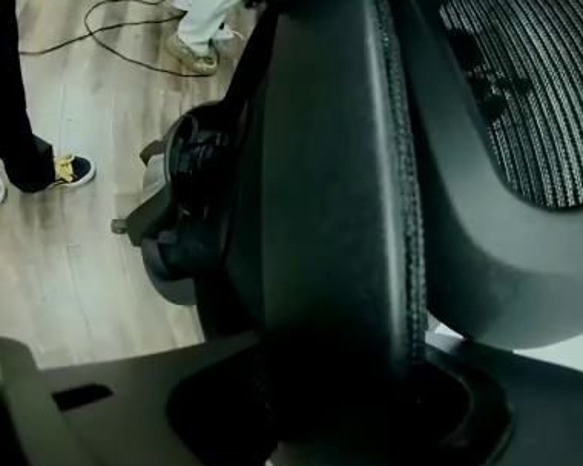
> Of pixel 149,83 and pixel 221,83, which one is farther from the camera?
pixel 221,83
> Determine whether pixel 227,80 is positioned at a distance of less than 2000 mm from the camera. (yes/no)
yes
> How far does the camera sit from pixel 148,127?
878 mm
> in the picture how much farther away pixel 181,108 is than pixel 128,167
130 mm
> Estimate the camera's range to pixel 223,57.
1074 mm
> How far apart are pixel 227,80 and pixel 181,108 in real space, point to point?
320 mm
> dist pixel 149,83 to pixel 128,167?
394 mm
